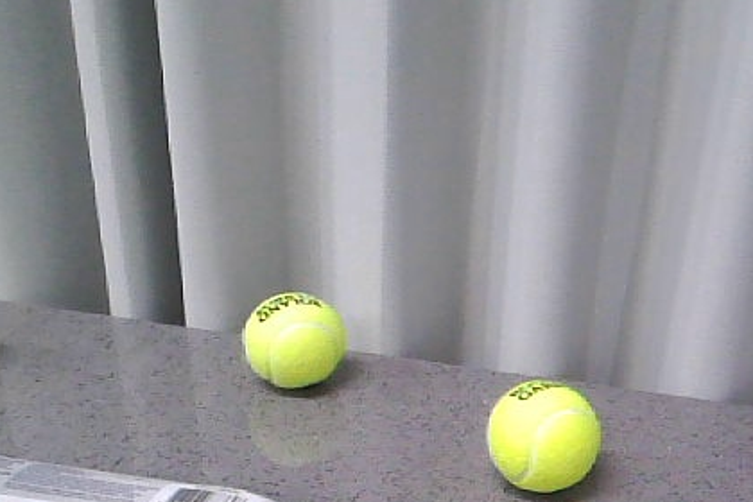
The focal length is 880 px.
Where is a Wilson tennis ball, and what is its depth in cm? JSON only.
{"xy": [296, 332], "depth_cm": 59.0}
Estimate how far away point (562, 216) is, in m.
0.633
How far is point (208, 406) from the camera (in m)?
0.597
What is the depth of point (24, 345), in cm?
65.7
